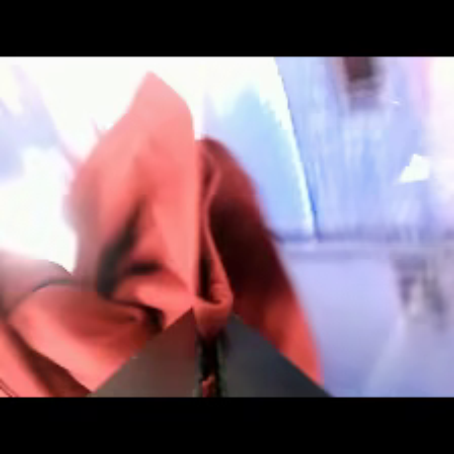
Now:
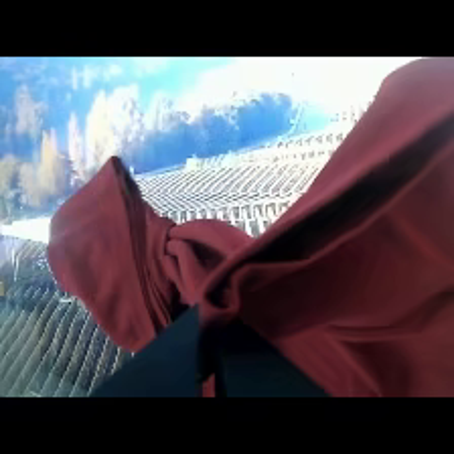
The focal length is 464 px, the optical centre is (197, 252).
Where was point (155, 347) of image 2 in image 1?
on the gripper
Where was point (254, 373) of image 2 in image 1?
on the gripper
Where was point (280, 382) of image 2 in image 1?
on the gripper
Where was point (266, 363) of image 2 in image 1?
on the gripper
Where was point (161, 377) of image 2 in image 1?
on the gripper
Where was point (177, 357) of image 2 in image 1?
on the gripper
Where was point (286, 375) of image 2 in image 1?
on the gripper
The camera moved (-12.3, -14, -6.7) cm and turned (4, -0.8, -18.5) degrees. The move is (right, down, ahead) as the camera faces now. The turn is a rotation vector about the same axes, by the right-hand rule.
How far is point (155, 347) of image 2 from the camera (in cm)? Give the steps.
Match in image 1: it moves with the camera, so can't triangulate
Depth by eye ≈ 12.4 cm
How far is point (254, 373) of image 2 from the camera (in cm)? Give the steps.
Match in image 1: it moves with the camera, so can't triangulate
Depth by eye ≈ 10.8 cm
